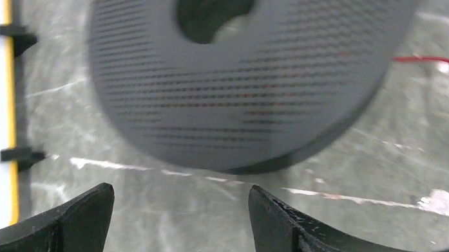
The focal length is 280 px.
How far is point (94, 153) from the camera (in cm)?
27.8
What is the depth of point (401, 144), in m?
0.167
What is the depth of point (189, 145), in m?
0.154
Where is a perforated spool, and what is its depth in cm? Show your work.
Position in the image: (223, 105)
Endpoints: (95, 84), (379, 84)
Size in pixels = 379 - 95 = 284 px
Actual size ~ 16.5 cm
Distance = focal length * actual size / size in pixels = 280 * 16.5 / 284 = 16.3 cm
